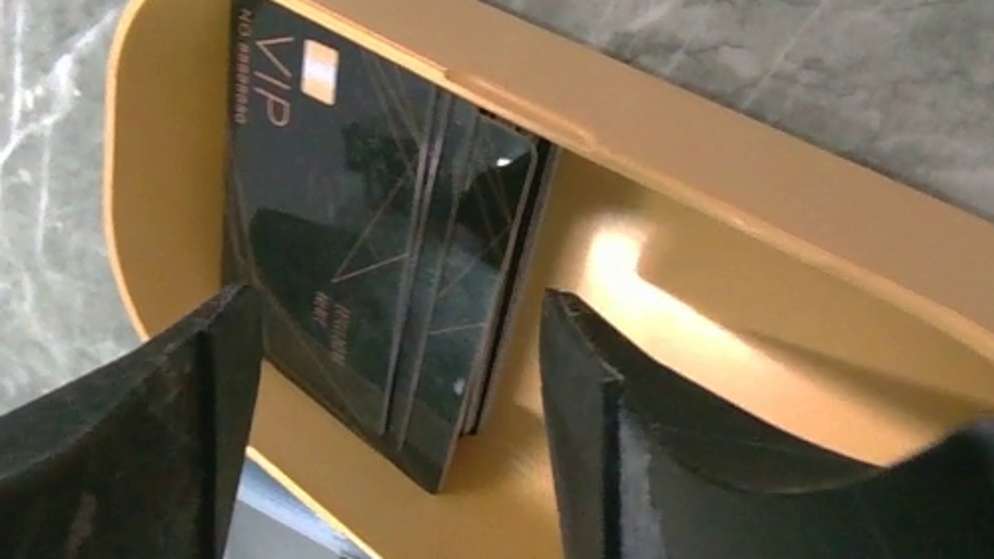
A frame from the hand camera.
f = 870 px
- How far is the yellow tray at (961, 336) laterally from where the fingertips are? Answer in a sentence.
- Lining my fingers up with the yellow tray at (961, 336) takes a sideways move of 6.4 cm right.
